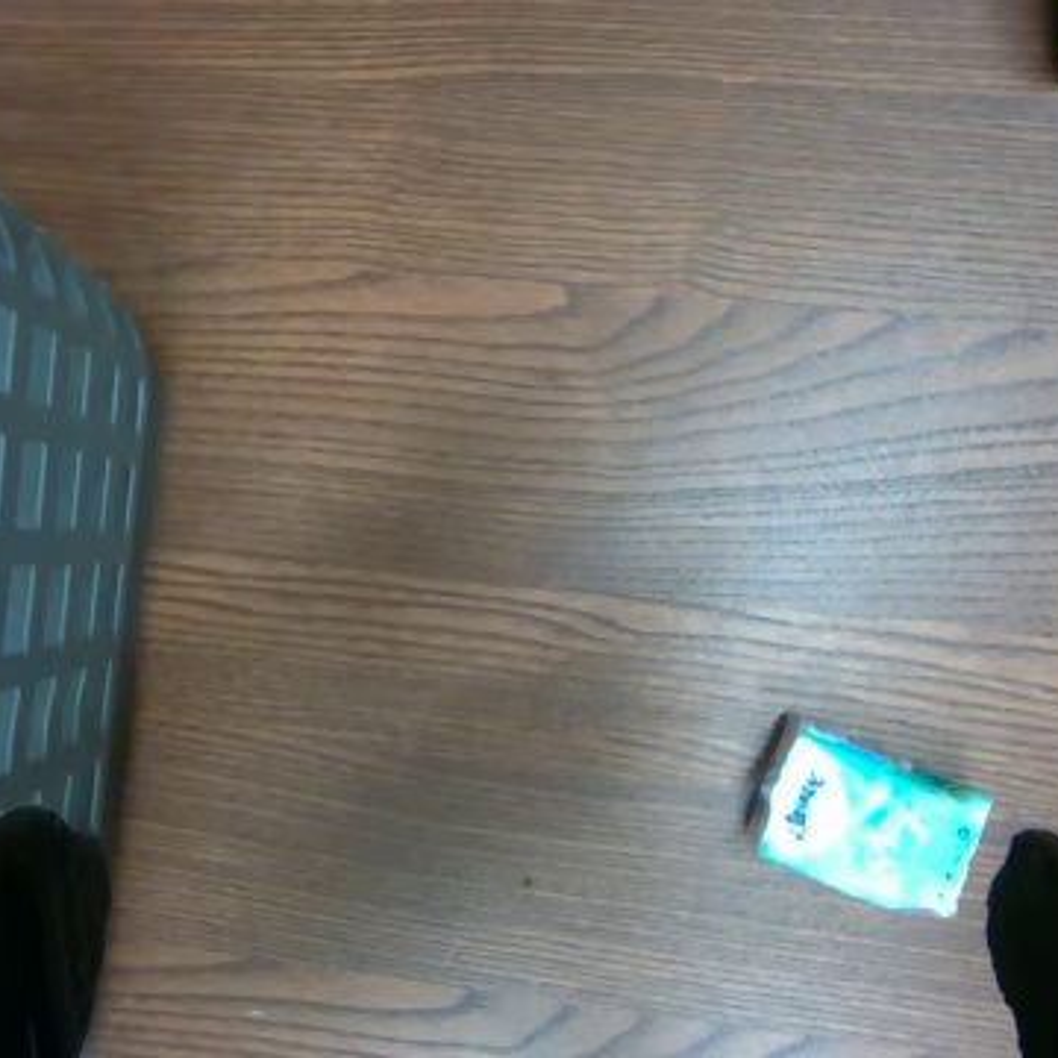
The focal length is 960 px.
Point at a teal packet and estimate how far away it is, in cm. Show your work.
Position in the image: (871, 824)
Edges: (763, 780), (969, 866)
Apparent size = √((969 − 763)² + (866 − 780)²) = 223 px
Physical size ≈ 7.7 cm
Distance = focal length × physical size / apparent size = 960 × 7.7 / 223 = 33.1 cm
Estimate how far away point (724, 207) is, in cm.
38.3
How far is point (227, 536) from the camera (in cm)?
39.4
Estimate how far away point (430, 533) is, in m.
0.387
